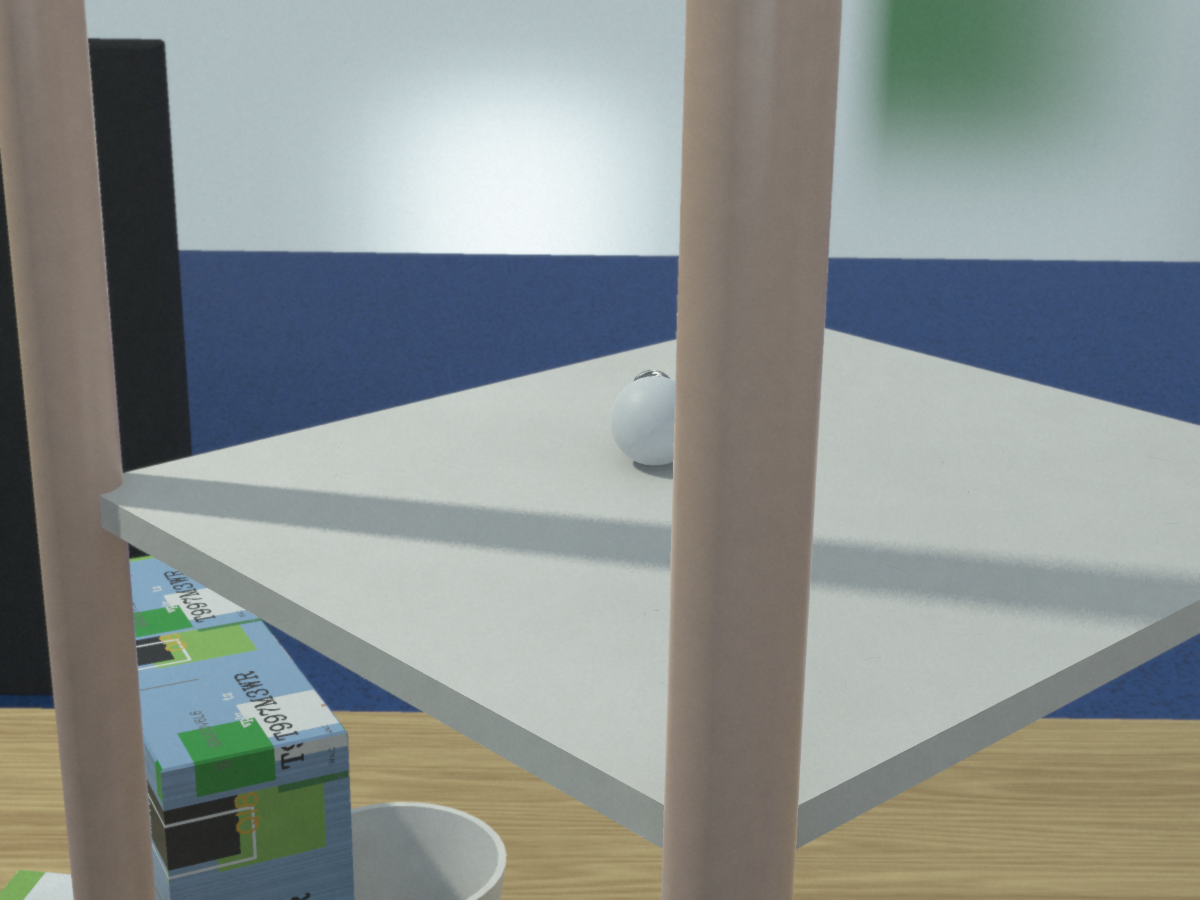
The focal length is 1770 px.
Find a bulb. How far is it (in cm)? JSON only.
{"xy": [645, 418], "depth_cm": 43.0}
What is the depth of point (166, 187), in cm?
219.4
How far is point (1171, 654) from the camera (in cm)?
255.0
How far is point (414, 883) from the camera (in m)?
0.732
